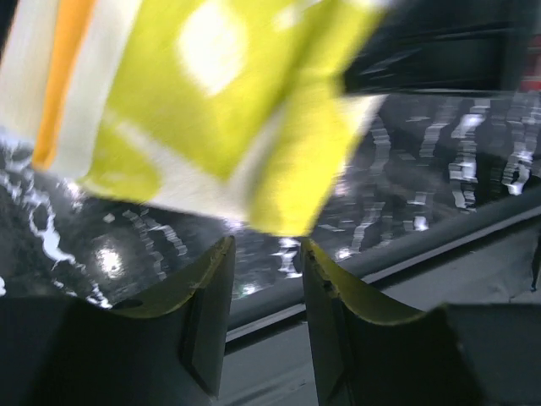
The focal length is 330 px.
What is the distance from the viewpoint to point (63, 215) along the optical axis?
166 millimetres

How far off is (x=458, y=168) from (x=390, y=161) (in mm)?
68

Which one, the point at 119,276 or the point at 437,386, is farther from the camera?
the point at 119,276

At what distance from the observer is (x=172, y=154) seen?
158 millimetres

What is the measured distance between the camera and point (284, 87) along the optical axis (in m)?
0.168

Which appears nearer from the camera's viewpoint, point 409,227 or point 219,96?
point 219,96

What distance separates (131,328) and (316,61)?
153 millimetres

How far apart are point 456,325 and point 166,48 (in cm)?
15.2

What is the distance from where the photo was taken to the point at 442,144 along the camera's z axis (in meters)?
0.240

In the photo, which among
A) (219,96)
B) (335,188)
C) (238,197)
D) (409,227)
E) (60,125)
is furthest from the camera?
(409,227)

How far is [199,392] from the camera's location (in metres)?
0.081

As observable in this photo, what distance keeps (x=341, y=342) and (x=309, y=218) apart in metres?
0.119

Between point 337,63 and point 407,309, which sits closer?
point 407,309

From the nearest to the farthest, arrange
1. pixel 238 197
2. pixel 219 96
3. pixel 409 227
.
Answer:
pixel 219 96
pixel 238 197
pixel 409 227

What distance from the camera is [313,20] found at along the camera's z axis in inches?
6.40

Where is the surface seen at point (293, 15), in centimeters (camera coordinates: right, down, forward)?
(1.1, -9.4, 16.2)

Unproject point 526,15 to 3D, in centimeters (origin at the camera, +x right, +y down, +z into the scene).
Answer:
(9.0, -6.7, 11.6)

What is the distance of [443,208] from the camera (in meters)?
0.264

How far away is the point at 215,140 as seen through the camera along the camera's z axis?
165 millimetres

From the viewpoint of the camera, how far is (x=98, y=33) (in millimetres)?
133

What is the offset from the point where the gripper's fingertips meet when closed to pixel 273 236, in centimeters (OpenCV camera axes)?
(0.3, 0.0, 6.7)

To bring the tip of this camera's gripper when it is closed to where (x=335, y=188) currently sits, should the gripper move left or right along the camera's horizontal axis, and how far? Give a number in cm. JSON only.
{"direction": "right", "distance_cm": 4.4}

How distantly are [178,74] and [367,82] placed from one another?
0.090 metres

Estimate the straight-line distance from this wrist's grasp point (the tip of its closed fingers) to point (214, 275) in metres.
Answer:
0.053

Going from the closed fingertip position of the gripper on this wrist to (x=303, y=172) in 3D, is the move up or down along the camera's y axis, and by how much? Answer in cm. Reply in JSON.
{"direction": "up", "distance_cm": 3.7}

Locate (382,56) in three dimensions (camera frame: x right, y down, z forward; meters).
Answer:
(0.051, -0.069, 0.151)
